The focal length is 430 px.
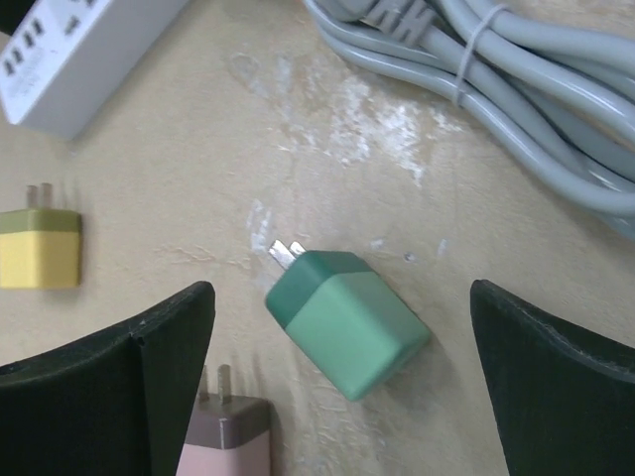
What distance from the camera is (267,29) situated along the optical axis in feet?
0.672

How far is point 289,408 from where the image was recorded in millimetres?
185

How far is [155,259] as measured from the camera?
0.760 ft

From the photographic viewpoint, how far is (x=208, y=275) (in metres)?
0.213

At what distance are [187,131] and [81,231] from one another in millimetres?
97

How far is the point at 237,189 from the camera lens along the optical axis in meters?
0.207

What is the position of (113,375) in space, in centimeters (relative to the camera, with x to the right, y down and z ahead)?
(-4.0, 2.7, 8.8)

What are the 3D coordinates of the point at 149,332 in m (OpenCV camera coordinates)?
(-0.039, 0.022, 0.103)

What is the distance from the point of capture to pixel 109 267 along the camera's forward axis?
250 mm

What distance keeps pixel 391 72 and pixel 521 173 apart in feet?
0.191

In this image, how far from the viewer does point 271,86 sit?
7.93 inches

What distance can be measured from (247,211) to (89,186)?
0.392ft

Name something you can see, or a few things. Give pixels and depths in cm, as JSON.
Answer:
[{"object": "green plug", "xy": [347, 322], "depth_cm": 12.9}, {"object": "loose yellow plug", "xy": [39, 247], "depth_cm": 24.2}]

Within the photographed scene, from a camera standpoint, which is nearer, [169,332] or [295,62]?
[169,332]

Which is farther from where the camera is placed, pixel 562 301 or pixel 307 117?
pixel 307 117

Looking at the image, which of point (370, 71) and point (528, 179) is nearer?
point (528, 179)

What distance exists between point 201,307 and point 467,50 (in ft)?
0.372

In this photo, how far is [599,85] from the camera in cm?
10.3
